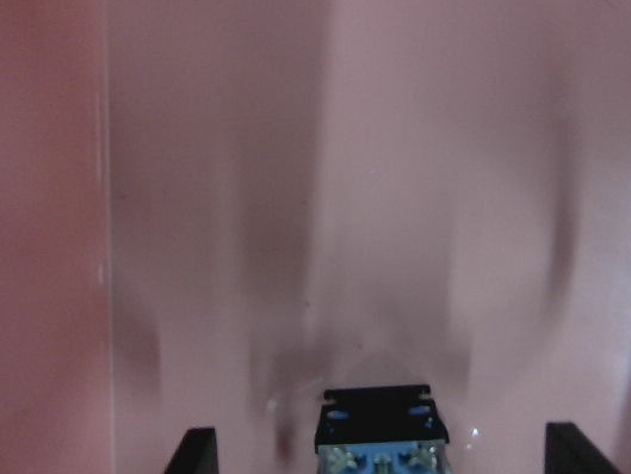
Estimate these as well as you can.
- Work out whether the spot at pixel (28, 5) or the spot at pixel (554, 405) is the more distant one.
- The spot at pixel (554, 405) is further.
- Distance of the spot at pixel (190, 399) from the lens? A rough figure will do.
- 17 cm.
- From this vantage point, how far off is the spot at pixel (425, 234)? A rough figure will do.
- 15 cm from the camera.
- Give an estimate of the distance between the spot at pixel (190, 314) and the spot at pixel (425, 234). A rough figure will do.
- About 7 cm apart.
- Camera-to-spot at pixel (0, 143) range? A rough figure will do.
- It's about 11 cm away.
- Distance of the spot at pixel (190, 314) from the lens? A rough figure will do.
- I'd estimate 16 cm.
